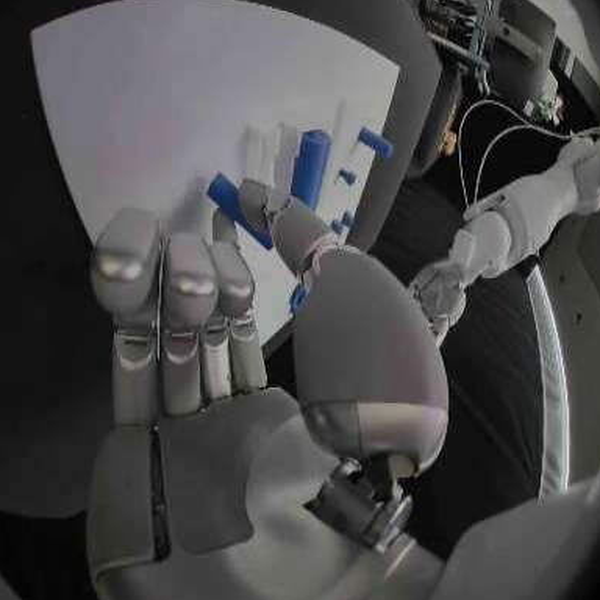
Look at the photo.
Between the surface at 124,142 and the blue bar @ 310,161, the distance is 0.129 m.
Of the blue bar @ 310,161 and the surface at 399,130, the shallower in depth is the blue bar @ 310,161.
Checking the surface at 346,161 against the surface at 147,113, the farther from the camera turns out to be the surface at 346,161.
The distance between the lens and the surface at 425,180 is 2.384 m.
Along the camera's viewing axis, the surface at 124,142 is 0.065 m out.
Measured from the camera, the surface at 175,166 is 0.096 m away.
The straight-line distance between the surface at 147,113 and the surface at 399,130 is 0.462 m.
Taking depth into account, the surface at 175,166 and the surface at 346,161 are 0.209 m apart.
